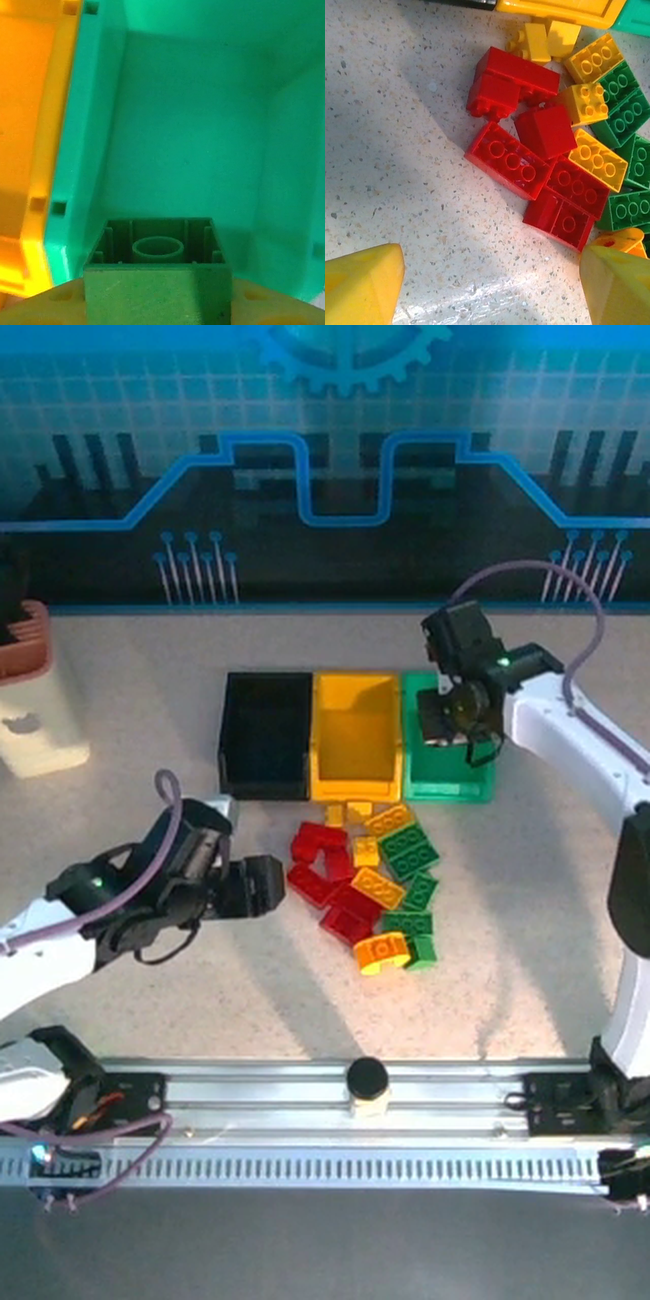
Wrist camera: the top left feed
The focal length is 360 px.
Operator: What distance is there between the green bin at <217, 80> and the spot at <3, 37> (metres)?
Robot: 0.144 metres.
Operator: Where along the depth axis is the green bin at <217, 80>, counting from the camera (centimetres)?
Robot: 23.0 centimetres.
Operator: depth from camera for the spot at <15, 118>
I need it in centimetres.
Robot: 22.9 centimetres.
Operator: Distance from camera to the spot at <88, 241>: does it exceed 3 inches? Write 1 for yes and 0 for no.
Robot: 1
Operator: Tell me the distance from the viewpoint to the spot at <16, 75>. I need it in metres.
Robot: 0.231 metres.
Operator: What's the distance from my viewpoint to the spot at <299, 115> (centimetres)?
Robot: 18.0 centimetres.
